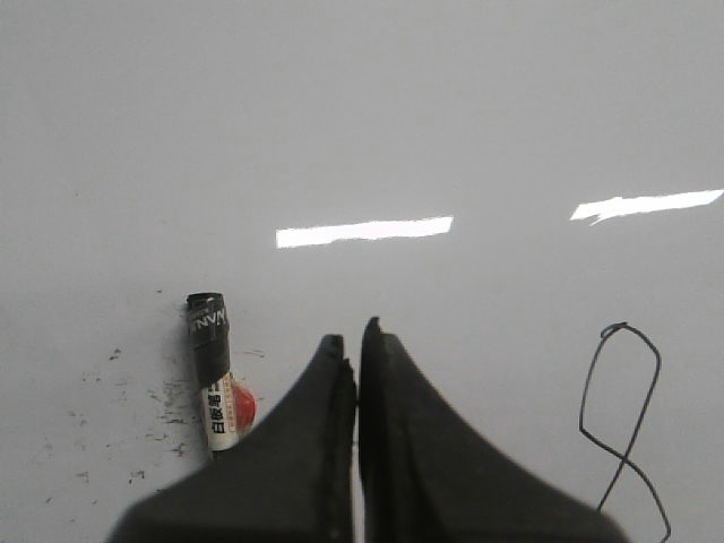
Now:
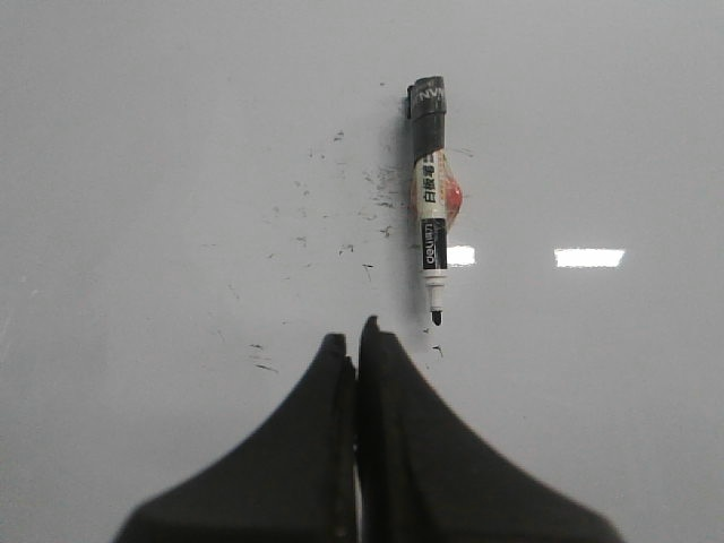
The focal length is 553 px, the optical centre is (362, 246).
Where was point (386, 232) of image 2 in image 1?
[179, 450]
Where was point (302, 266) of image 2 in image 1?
[87, 504]
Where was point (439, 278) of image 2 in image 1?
hidden
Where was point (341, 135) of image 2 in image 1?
[117, 352]
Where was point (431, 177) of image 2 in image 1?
[218, 406]
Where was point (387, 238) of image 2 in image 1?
[181, 456]
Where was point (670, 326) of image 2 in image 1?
hidden
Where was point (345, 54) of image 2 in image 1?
[113, 263]
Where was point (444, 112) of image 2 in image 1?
[226, 332]
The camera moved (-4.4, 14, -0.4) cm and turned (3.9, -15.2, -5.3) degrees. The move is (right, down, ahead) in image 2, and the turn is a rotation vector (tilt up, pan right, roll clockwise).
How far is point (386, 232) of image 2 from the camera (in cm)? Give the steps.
Match in image 1: (179, 450)
Lens distortion: small
Corrected for the turn = (179, 450) rotated by (-3.9, 15.2, 5.3) degrees = (310, 471)
Parallax in y = 471 - 232 = 239 px
Pixels from centre = 471 - 246 = 225 px
Depth = (focal length × move down - pixels from centre × move ahead) / parallax = (553 × 14 - 225 × (-0.4)) / 239 = (7742 - (-90)) / 239 = 7832 / 239 = 32.8 cm
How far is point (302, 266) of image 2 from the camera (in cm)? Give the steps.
Match in image 1: (87, 504)
Lens distortion: small
Corrected for the turn = (87, 504) rotated by (-3.9, 15.2, 5.3) degrees = (224, 506)
Parallax in y = 506 - 266 = 240 px
Pixels from centre = 506 - 246 = 260 px
Depth = (focal length × move down - pixels from centre × move ahead) / parallax = (553 × 14 - 260 × (-0.4)) / 240 = (7742 - (-104)) / 240 = 7846 / 240 = 32.7 cm
